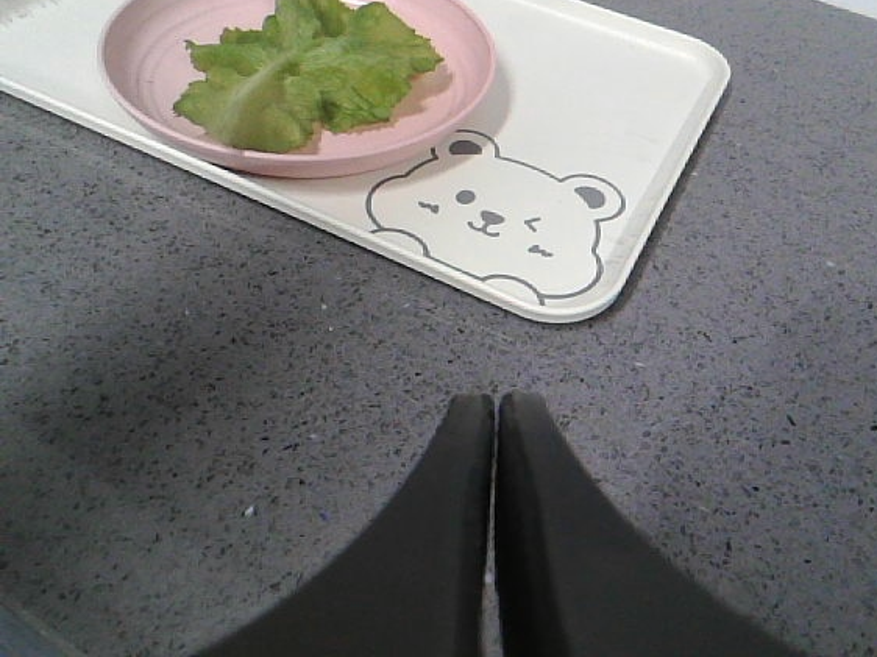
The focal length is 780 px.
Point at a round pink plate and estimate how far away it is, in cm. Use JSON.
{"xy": [206, 0], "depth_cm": 45.7}
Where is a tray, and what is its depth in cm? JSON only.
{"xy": [532, 208], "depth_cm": 38.6}
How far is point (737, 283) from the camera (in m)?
0.371
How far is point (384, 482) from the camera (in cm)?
27.2
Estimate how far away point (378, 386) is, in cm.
30.1
